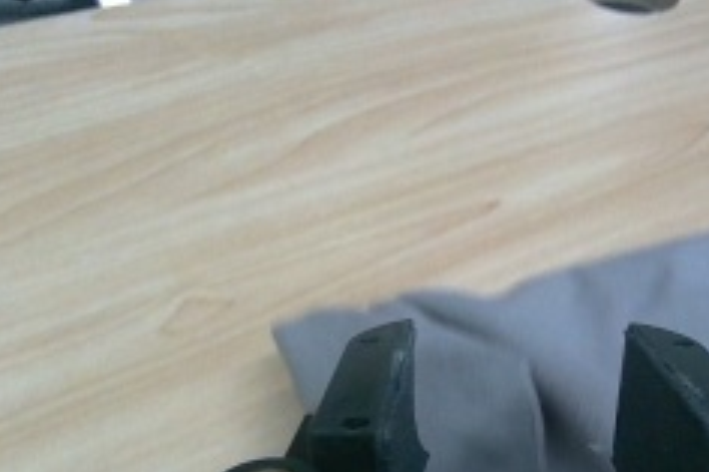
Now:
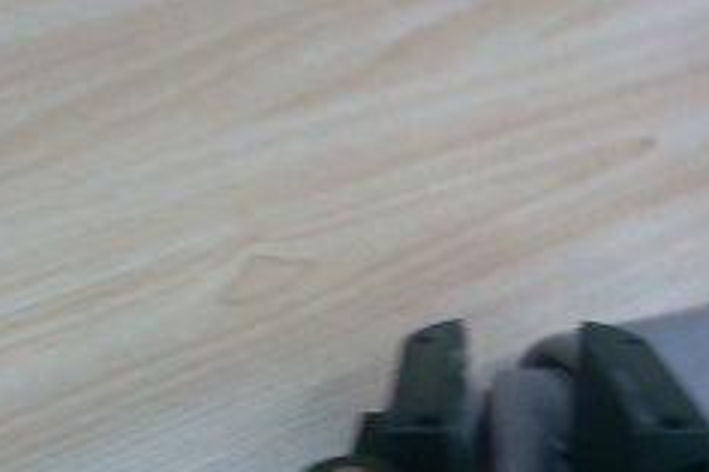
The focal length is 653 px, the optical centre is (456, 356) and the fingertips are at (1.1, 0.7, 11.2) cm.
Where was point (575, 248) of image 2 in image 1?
[436, 280]
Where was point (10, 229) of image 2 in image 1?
out of view
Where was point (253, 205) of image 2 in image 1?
[187, 263]
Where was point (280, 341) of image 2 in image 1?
[208, 359]
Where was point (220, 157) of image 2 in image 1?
[161, 230]
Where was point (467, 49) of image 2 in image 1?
[356, 144]
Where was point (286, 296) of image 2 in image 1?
[212, 326]
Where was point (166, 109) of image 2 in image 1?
[118, 197]
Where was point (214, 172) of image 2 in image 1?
[156, 241]
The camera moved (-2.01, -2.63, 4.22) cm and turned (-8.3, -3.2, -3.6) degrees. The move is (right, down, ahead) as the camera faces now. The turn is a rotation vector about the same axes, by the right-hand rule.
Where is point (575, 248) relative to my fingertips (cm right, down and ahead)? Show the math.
In image 1: (436, 280)
Lens distortion: small
Without the rotation = (436, 280) rotated by (8.3, 3.2, 3.6) degrees = (480, 182)
Parallax in x = 480 - 575 = -95 px
Pixels from centre = 480 - 456 = 24 px
Depth = (focal length * move right - pixels from centre * move ahead) / parallax = (653 * (-2.01) - 24 * 4.22) / (-95) = (-1312.53 - 101.28) / (-95) = -1413.81 / (-95) = 14.9 cm
Right of the camera = (x - centre x) * depth / focal length = (575 - 456) * 14.9 / 653 = 2.7 cm
Down from the camera = (y - centre y) * depth / focal length = (248 - 356) * 14.9 / 653 = -2.5 cm
From the fingertips = (right, down, depth) - fingertips = (2.7, -2.5, 14.9) - (1.1, 0.7, 11.2) = (1.6, -3.2, 3.7) cm
Is that point where the fingertips would close? no
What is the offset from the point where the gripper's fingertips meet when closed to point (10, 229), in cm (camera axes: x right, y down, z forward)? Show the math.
In image 1: out of view, so can't triangulate
Estimated depth: about 15.0 cm
Right of the camera: about -10.4 cm
Down from the camera: about -2.9 cm
From the fingertips = (right, down, depth) - fingertips = (-10.4, -2.9, 15.0) - (1.1, 0.7, 11.2) = (-11.5, -3.6, 3.8) cm
Is that point where the fingertips would close? no
